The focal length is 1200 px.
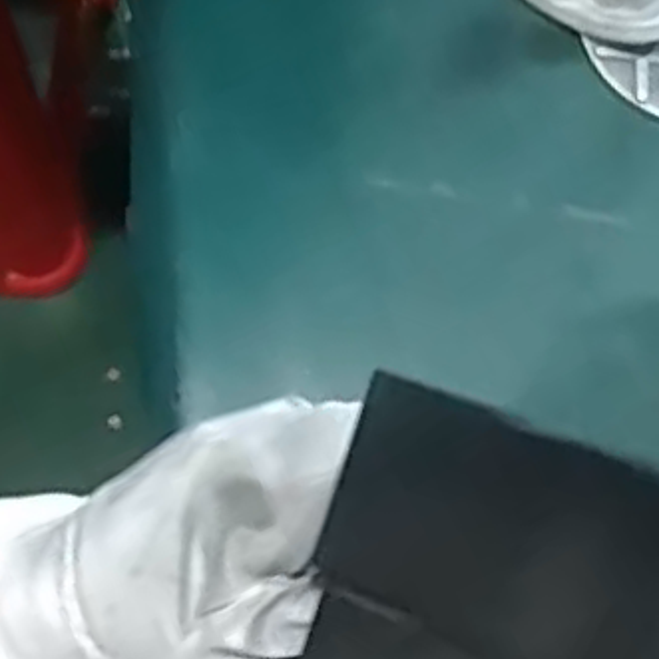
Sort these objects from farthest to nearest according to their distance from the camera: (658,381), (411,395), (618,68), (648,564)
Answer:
1. (618,68)
2. (658,381)
3. (411,395)
4. (648,564)

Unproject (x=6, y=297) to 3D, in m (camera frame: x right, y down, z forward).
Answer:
(-0.326, -0.032, 1.221)

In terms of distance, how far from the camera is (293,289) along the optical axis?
17.58 inches

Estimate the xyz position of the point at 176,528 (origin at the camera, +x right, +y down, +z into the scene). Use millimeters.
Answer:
(-42, 55, 333)

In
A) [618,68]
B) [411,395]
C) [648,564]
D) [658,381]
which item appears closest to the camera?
[648,564]

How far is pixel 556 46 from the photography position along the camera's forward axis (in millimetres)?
489

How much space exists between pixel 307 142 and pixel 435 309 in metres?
0.083

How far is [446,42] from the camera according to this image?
0.484 meters

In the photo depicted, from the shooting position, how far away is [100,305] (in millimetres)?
1224

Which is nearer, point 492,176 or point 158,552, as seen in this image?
point 158,552

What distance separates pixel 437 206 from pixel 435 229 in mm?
11

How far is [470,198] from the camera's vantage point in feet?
1.525

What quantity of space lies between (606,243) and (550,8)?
0.345 ft

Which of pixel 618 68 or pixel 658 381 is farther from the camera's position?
pixel 618 68

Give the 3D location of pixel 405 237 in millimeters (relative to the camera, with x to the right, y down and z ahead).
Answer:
(29, -35, 454)

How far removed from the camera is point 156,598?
331 mm

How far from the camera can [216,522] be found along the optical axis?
0.329 m

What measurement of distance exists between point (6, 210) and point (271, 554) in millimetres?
840

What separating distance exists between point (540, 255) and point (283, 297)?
3.89 inches

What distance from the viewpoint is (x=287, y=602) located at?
0.333 m

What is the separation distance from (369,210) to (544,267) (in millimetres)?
70

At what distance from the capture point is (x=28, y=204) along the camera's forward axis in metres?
1.105

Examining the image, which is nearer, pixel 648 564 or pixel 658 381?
pixel 648 564
